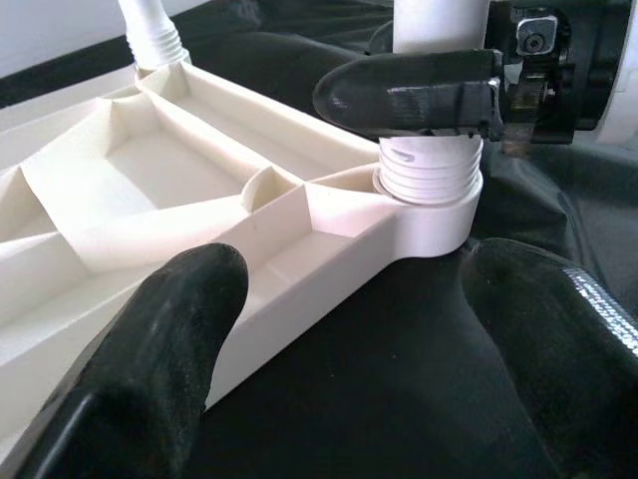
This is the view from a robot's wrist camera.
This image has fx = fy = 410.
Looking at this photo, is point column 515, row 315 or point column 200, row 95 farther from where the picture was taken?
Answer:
It would be point column 200, row 95.
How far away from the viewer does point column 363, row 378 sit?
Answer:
It's roughly 182 mm from the lens.
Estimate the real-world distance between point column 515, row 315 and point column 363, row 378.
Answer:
Somewhere around 115 mm.
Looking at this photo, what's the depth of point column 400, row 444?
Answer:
About 160 mm from the camera.
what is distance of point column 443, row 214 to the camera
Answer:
The depth is 192 mm.
